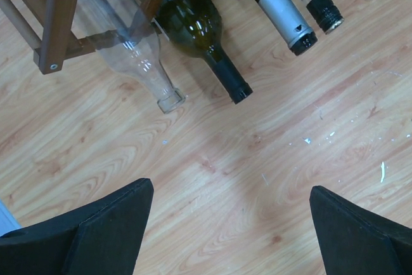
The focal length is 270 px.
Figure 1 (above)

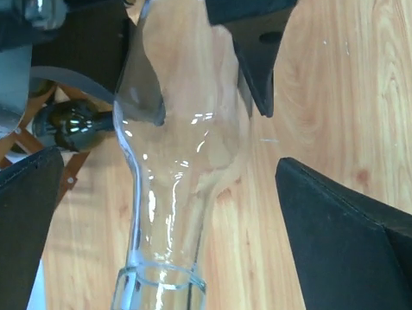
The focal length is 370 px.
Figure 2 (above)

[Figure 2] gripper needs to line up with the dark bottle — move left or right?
left

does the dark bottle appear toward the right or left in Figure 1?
right

